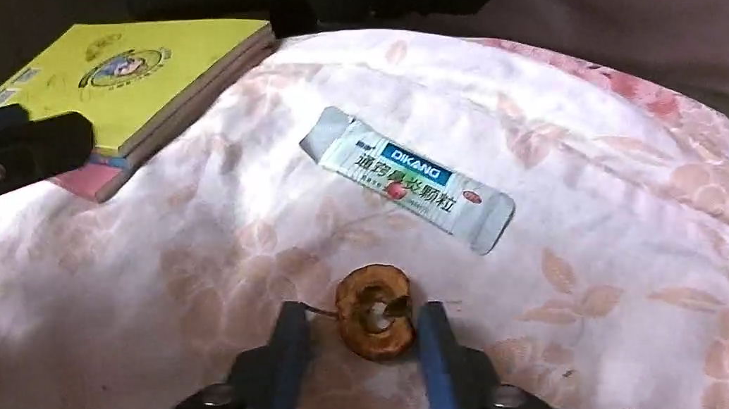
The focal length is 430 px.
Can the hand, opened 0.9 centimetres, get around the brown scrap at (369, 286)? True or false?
false
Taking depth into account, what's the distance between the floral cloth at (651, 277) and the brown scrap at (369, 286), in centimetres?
9.7 centimetres
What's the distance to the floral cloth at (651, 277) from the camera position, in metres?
0.122 metres
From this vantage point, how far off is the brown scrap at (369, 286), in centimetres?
12.3 centimetres
